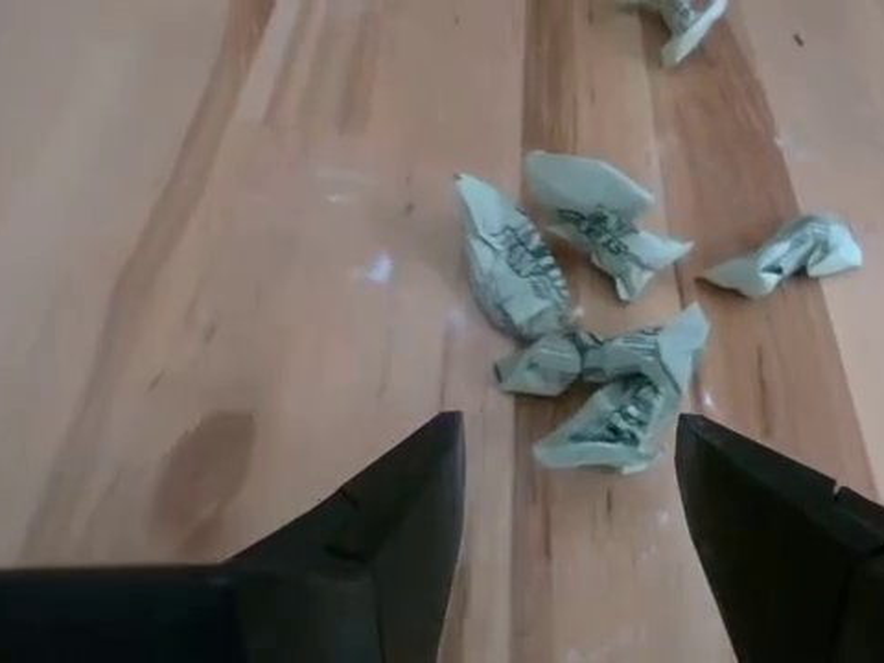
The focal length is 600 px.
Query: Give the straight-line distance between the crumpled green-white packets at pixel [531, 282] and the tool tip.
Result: The gap is 5 cm.
